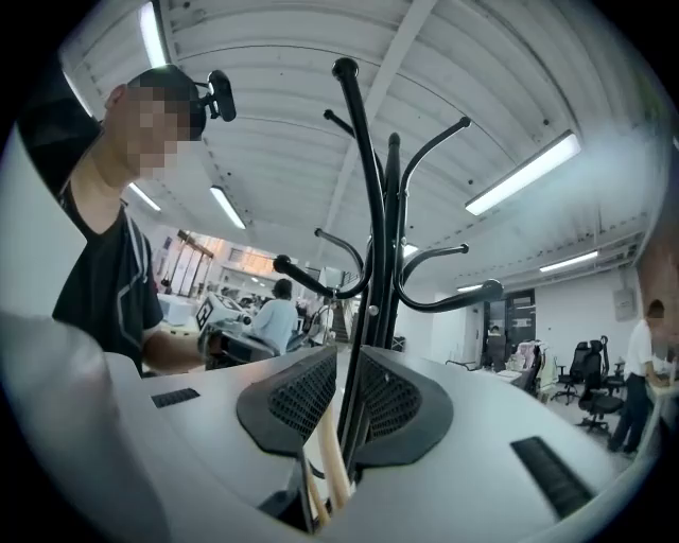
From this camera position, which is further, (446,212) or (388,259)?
(446,212)

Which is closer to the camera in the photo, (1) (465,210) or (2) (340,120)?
(2) (340,120)

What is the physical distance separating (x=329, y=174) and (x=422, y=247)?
222.2 centimetres

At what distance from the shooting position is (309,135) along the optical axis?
1312 millimetres

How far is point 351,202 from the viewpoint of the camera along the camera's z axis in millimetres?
2218

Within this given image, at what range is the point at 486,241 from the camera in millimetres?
2230

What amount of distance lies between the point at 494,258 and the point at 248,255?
6368mm

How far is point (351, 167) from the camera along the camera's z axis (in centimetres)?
141.0

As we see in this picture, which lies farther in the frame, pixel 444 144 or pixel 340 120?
pixel 444 144

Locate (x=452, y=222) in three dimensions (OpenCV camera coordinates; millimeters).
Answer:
(1589, -697, 2085)

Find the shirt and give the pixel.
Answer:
[100, 285]

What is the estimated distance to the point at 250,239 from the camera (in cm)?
405.8

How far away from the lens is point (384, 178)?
0.27 m

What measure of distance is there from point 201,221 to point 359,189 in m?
4.35

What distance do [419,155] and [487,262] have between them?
13.122 feet

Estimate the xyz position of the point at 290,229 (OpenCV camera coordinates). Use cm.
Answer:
(-124.6, -88.7, 344.4)

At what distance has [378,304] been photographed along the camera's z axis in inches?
7.54

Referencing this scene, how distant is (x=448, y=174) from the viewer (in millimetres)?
1394
